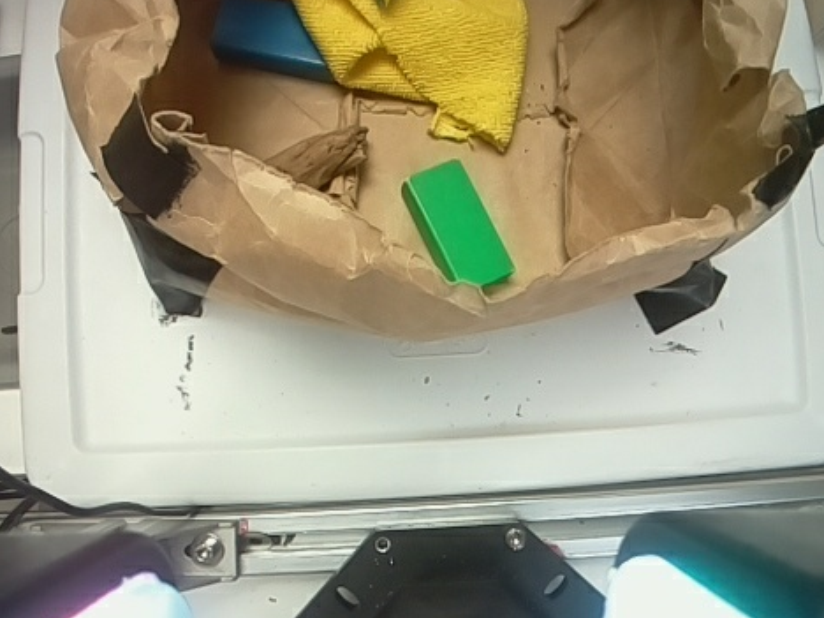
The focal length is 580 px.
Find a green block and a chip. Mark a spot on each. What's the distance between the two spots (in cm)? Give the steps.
Green block: at (456, 224), depth ≈ 26.9 cm
Chip: at (321, 157), depth ≈ 26.1 cm
Difference in the image plane ≈ 6.8 cm
Depth difference = 26.9 - 26.1 = 0.8 cm
Distance = √(difference in the image plane² + depth difference²) = √(6.8² + 0.8²) = 6.8 cm
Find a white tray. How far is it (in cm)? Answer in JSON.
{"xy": [423, 407], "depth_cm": 27.8}
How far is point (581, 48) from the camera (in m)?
0.28
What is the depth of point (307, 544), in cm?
27.6
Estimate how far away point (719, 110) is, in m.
0.21
